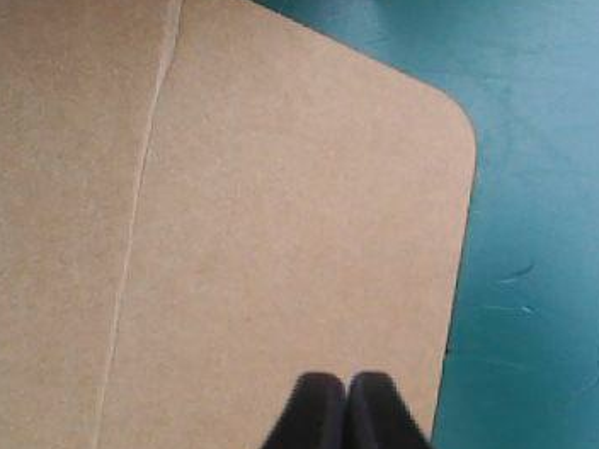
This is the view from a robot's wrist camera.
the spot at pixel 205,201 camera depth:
25 cm
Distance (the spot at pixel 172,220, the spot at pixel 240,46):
6 cm
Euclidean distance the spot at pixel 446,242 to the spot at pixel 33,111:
13 cm
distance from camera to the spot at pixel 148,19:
26 cm
